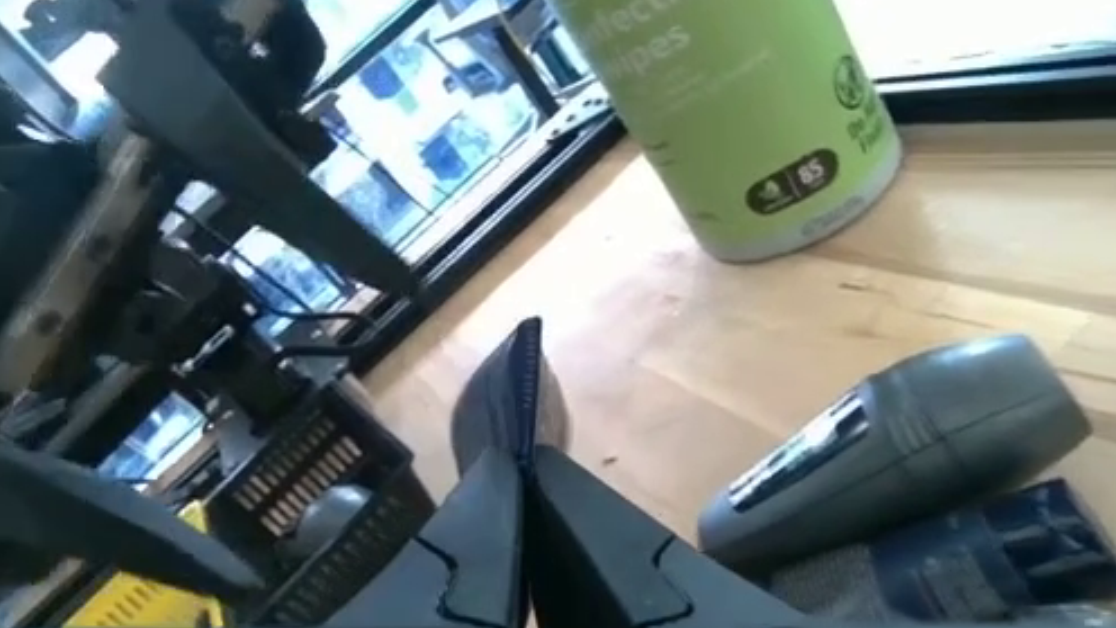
More than 5 cm wide: is that true of the grey tube? Yes or no?
Answer: no
what is distance of the pale green canister to the camera
(in cm)
Answer: 30.5
